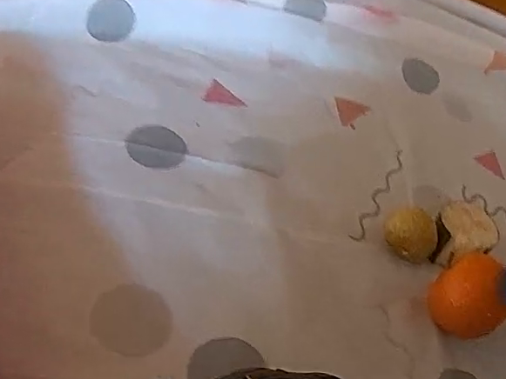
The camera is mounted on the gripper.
1. Which half of the photo should I crop off to remove the yellowish fruit at pixel (x=408, y=232), right or left?
right
2. Suppose you trimmed away the right half of the picture. Would most of the loose orange at pixel (x=464, y=297) remain?
no
3. If this picture were projected onto a translucent screen, which side would the loose orange at pixel (x=464, y=297) be on for someone watching from behind it: right or left?
left
